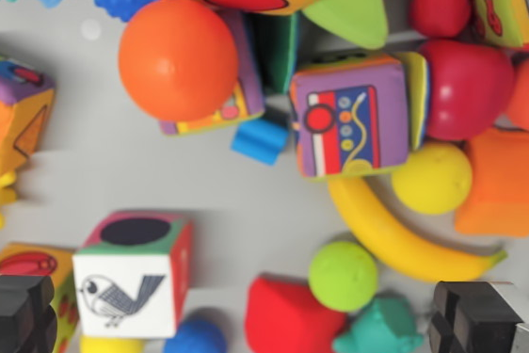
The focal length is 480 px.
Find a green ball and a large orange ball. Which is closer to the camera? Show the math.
Green ball: at (344, 275), depth: about 41.0 cm
Large orange ball: at (180, 58), depth: about 26.1 cm
Comparison: 26.1 < 41.0
Closer to the camera: large orange ball
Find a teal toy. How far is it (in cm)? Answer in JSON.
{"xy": [379, 329], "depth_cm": 42.9}
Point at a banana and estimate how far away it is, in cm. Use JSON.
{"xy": [393, 236], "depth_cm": 41.7}
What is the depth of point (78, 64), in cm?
41.4
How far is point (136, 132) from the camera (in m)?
0.43
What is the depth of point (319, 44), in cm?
39.9
